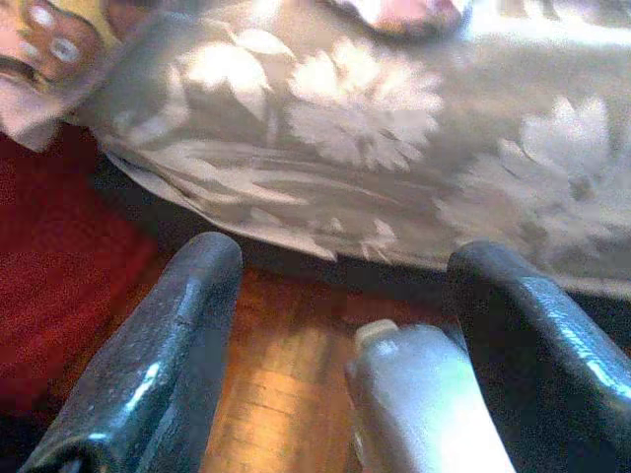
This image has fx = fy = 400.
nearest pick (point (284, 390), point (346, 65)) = point (346, 65)
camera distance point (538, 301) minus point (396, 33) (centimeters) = -16.7
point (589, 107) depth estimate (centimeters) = 22.3
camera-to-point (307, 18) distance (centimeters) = 25.3
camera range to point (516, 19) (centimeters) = 22.4
